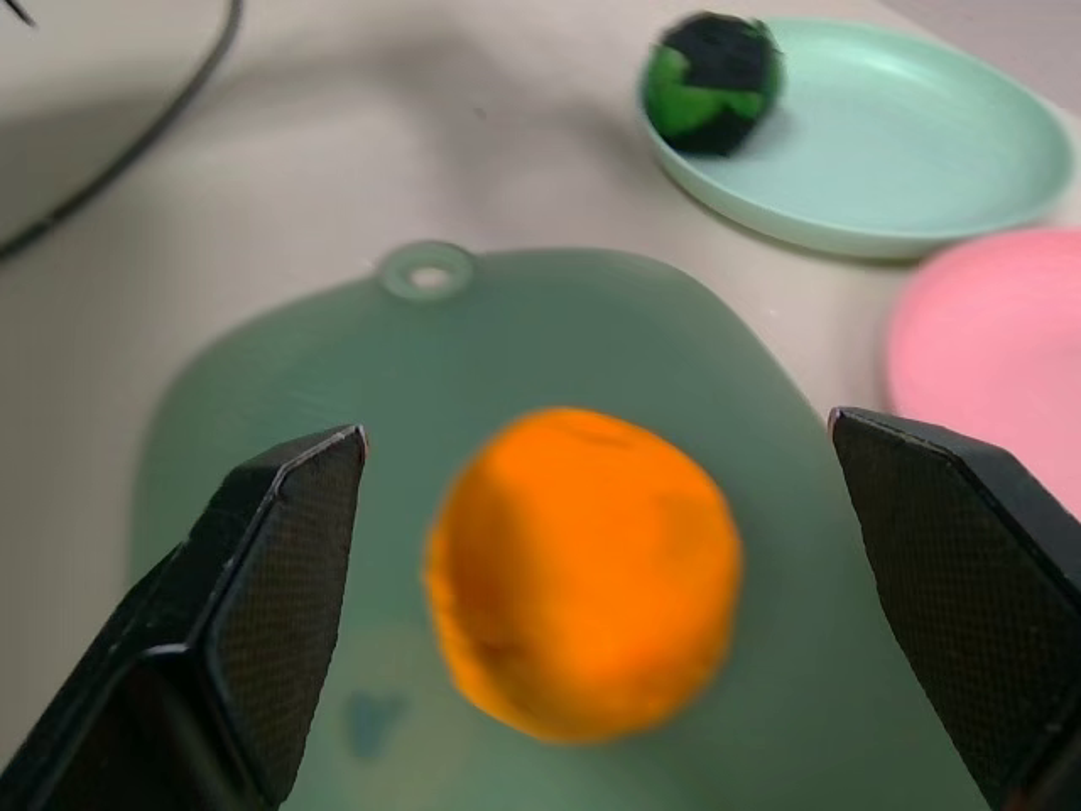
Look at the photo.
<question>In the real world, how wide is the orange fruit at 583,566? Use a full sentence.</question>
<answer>To grasp the orange fruit at 583,566, the gripper must open about 7.1 cm.</answer>
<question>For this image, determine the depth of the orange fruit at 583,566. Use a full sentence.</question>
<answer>The depth of the orange fruit at 583,566 is 13.0 cm.</answer>
